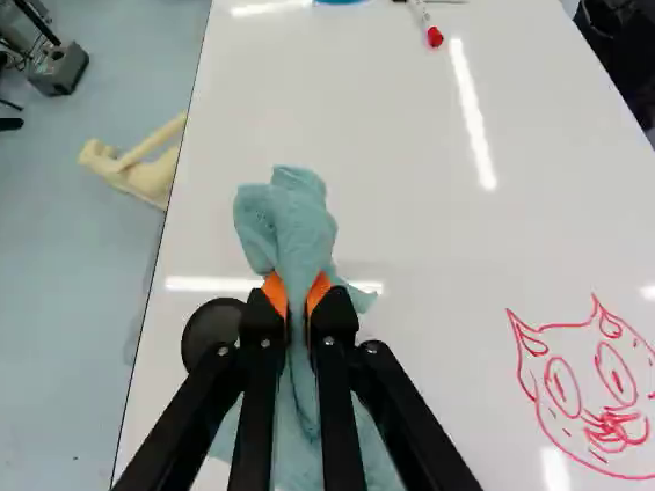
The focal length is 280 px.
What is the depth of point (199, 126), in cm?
41.1
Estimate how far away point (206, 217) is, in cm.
34.5
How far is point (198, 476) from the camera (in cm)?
22.9
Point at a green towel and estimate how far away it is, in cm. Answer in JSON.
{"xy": [292, 227], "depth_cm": 16.6}
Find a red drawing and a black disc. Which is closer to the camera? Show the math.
Red drawing: pixel (592, 395), depth ≈ 22.9 cm
Black disc: pixel (211, 334), depth ≈ 28.4 cm
Compare the depths: 22.9 < 28.4
Answer: red drawing
